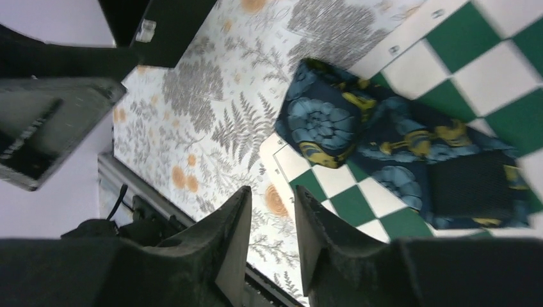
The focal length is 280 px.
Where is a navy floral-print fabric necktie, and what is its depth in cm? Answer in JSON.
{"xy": [445, 167], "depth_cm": 21.1}
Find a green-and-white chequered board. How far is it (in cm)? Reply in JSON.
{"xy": [457, 60], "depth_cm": 20.1}
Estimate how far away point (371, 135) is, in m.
0.24
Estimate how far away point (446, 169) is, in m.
0.21
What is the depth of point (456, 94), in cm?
20.5
